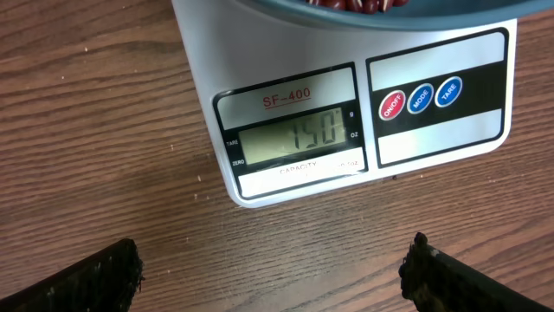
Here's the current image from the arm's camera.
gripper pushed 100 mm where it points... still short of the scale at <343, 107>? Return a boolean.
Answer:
false
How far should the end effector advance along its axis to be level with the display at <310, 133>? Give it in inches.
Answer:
2.4 in
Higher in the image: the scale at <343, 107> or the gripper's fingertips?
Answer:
the scale at <343, 107>
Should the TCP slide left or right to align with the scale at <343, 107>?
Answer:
right
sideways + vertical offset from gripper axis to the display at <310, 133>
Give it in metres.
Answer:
0.017 m to the right, then 0.022 m up
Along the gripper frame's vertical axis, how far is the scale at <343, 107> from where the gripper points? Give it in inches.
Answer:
1.3 in up
